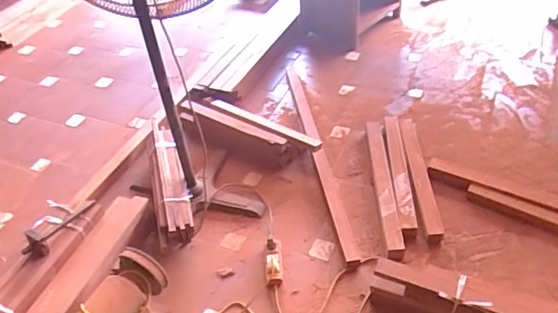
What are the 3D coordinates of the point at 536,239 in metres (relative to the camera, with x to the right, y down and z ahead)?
(0.862, 0.277, 1.712)

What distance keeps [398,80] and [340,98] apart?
0.321 metres

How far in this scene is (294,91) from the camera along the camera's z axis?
2.496 m

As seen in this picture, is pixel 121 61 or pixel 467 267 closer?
pixel 467 267

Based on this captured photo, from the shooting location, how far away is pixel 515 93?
242.4cm

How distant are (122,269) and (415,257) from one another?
0.919 meters

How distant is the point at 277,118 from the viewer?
2.370 m

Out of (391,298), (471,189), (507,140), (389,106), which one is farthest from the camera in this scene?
(389,106)

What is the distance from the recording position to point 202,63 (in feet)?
9.239

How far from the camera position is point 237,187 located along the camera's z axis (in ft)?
6.350

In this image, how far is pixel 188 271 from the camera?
1.708 metres

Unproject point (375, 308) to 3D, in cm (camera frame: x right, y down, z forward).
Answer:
(29.0, 45.6, 153.0)

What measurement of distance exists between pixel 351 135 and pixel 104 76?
4.324 feet

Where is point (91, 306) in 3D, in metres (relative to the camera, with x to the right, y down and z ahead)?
(-0.513, 0.413, 1.396)

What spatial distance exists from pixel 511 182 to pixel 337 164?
0.661 metres

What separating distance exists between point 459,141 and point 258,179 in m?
0.855

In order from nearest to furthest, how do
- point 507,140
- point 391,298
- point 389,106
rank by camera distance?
point 391,298
point 507,140
point 389,106

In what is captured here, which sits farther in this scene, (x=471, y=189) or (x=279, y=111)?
(x=279, y=111)

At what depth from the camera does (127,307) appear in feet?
4.762

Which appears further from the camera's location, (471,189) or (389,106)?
(389,106)

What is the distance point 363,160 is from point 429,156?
0.849ft

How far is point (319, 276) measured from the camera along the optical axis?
5.418 feet

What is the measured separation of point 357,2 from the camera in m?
2.813
